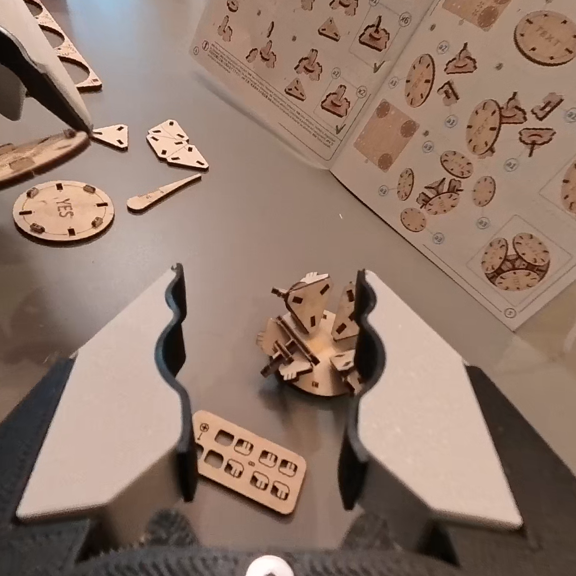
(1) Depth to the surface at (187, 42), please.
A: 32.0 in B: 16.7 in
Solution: B
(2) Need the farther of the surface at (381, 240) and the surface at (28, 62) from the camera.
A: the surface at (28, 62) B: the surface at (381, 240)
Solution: B
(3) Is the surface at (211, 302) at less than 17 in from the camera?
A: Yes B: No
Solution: A
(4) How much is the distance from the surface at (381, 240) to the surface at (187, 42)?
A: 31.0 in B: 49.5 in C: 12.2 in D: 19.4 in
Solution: C
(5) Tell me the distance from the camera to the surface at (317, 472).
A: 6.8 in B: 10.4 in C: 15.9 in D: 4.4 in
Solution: A
